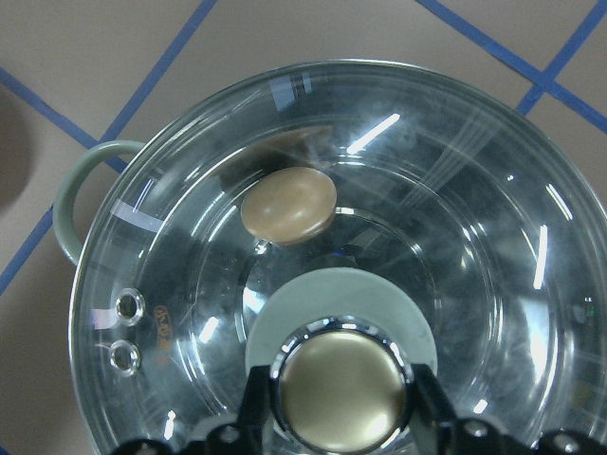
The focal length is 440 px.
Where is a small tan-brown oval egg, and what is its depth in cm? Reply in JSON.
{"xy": [287, 205], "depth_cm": 25.4}
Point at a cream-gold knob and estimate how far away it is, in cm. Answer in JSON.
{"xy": [339, 391], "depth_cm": 13.0}
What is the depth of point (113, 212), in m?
0.20
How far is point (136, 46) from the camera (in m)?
0.34
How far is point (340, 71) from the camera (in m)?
0.19
